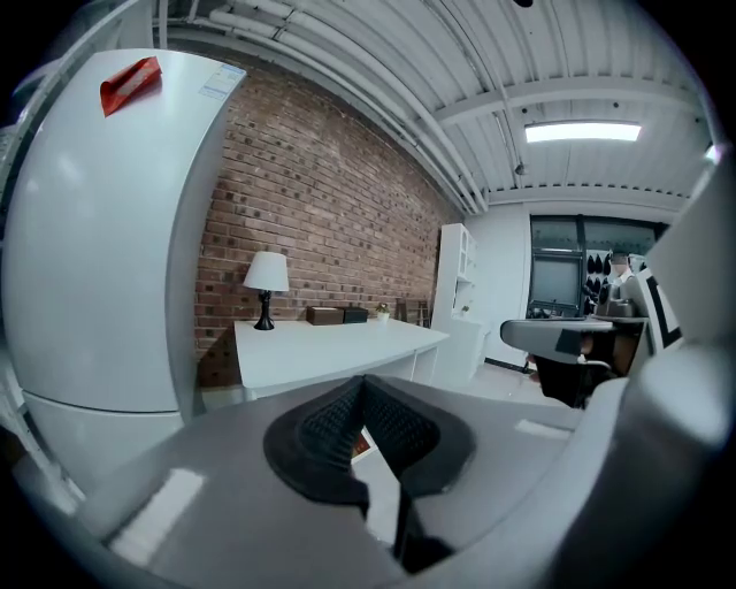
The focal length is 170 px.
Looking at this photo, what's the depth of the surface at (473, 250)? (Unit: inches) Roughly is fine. 97
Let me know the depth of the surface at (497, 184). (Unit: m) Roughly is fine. 2.28
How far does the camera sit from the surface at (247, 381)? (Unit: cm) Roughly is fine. 34
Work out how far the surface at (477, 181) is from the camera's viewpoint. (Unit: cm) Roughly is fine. 234
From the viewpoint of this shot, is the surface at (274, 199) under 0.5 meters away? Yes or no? No
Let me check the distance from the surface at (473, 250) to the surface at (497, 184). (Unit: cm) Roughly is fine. 133
